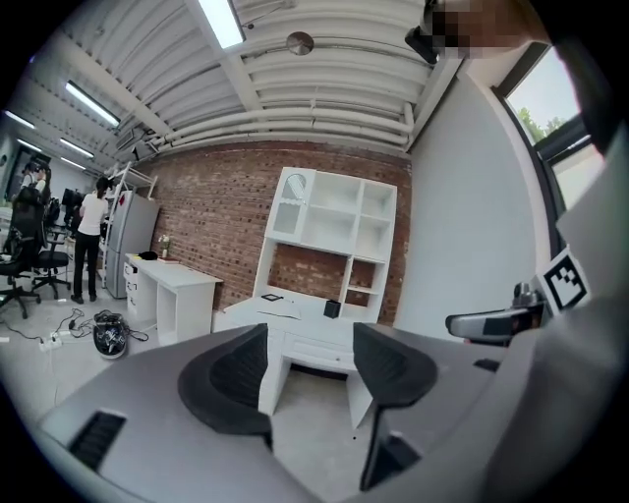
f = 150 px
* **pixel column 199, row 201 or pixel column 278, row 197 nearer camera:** Pixel column 278, row 197.
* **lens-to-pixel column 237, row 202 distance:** 1.6 meters.
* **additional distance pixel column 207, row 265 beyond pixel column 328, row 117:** 0.4 meters.
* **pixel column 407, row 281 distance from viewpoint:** 1.3 meters.
